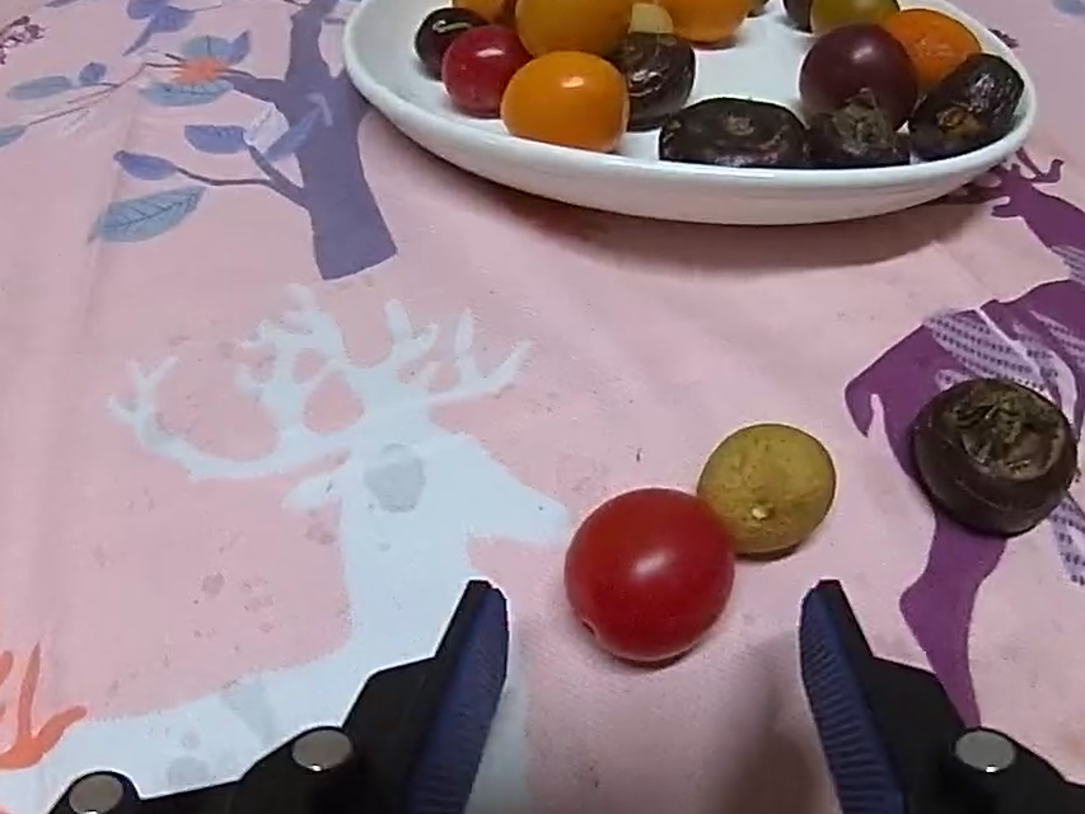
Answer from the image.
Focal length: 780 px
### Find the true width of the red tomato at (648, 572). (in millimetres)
about 30 millimetres

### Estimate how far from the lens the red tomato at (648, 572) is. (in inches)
about 5.1 inches

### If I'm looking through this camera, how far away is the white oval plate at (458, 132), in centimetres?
about 19.1 centimetres

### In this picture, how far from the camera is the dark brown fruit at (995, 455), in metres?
about 0.157 metres

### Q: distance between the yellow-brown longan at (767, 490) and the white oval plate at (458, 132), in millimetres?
about 122 millimetres

